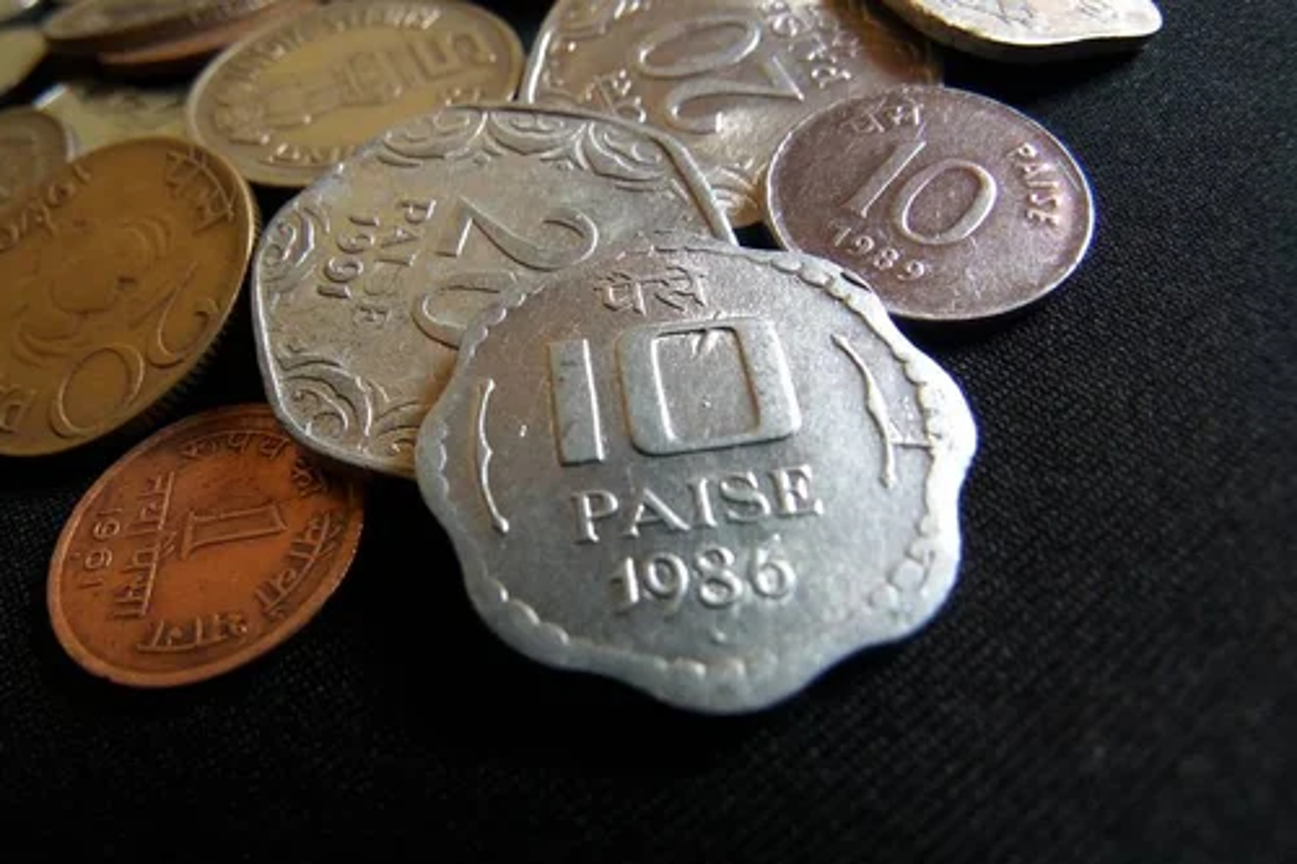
(1) distance from the circular coin near [699, 473] to the worn gold-colored coin near [94, 297]?
Solution: 3.9 centimeters
(2) how far past pixel [898, 465] is pixel [359, 6], depth-wise
Solution: 3.4 centimeters
(3) What distance is there between pixel [289, 286] and pixel [898, 465]?
Solution: 3.3 centimeters
(4) Depth estimate for the circular coin near [699, 473], please.
Solution: 6.0 centimeters
(5) Can you tell how far pixel [289, 286] is from the camera?
Solution: 7.2 centimeters
